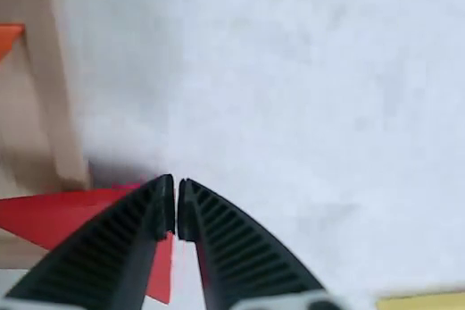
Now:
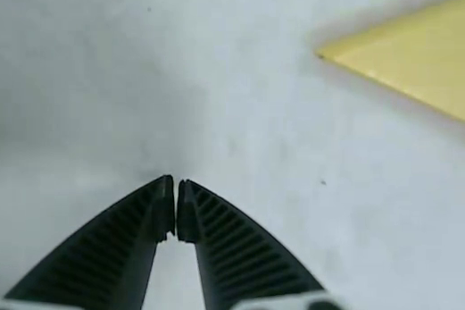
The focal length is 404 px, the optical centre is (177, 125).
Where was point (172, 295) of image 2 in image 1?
out of view
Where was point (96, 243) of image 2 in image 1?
on the gripper
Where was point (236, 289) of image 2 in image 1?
on the gripper
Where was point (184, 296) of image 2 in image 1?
out of view
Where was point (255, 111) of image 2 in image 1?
out of view
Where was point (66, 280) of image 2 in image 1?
on the gripper
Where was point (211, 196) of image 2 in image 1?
on the gripper
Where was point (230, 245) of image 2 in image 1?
on the gripper
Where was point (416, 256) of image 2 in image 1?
out of view
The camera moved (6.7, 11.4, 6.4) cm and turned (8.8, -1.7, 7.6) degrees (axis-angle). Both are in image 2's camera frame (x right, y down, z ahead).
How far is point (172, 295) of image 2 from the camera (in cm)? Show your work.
Match in image 1: out of view, so can't triangulate
Depth ≈ 15.2 cm
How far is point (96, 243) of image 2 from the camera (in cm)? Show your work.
Match in image 1: it moves with the camera, so can't triangulate
Depth ≈ 9.8 cm
